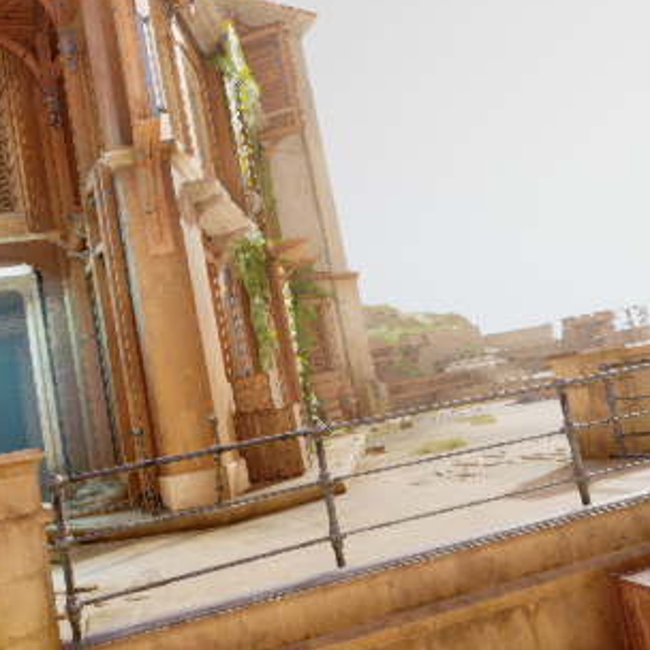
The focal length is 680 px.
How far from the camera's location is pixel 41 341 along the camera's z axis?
1092 centimetres

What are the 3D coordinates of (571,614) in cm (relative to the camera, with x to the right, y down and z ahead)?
(165, 200, 506)

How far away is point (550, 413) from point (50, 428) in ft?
33.5

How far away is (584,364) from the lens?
26.1ft

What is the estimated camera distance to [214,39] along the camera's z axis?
47.5 feet

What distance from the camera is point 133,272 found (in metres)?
8.38

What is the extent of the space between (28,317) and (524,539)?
8.82 metres

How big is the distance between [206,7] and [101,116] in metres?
5.36

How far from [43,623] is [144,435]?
15.3ft

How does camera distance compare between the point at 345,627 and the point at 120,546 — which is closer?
the point at 345,627

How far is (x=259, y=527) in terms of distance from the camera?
6.93m

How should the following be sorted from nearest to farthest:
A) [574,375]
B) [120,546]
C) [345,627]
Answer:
[345,627] < [120,546] < [574,375]

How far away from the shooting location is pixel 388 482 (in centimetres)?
876

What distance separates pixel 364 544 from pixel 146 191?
521 cm

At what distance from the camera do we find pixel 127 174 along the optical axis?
27.8 feet

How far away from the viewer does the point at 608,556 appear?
5.32 meters

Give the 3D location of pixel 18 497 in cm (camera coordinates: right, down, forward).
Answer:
(-176, 99, 367)

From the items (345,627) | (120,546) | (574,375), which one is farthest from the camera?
(574,375)

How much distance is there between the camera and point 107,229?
27.9ft

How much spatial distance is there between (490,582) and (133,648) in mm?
2482

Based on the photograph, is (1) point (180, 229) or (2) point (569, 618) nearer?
(2) point (569, 618)

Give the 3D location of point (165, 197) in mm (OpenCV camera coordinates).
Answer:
(-2062, -1623, 8501)

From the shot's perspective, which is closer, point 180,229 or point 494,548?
point 494,548
